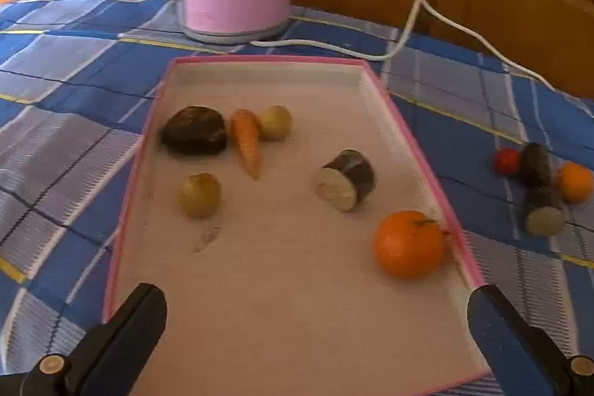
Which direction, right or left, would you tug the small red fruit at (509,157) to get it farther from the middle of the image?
right

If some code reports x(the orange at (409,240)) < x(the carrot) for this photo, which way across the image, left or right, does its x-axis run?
left

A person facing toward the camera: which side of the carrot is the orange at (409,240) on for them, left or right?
left

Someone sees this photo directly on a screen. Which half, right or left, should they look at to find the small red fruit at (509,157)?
right

